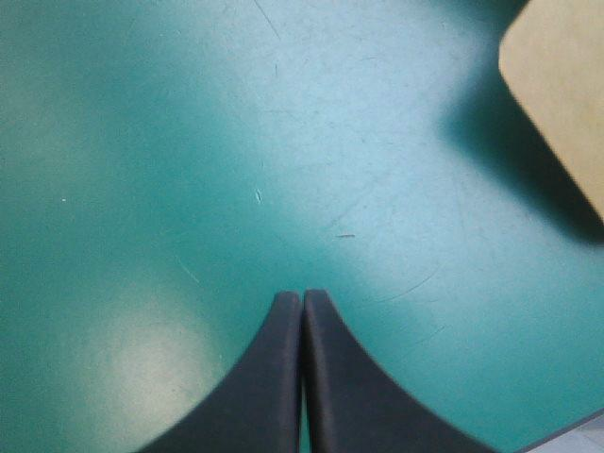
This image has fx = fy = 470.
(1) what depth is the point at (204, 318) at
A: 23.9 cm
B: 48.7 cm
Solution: A
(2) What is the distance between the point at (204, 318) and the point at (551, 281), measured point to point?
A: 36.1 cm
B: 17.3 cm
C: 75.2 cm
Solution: B
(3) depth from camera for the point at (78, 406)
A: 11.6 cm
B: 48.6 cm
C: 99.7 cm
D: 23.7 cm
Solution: D
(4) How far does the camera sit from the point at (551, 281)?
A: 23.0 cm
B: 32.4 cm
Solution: A
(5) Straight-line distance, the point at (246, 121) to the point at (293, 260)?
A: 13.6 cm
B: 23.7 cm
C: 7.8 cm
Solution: C
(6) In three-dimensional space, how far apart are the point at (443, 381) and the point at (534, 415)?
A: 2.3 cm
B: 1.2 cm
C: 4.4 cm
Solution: C
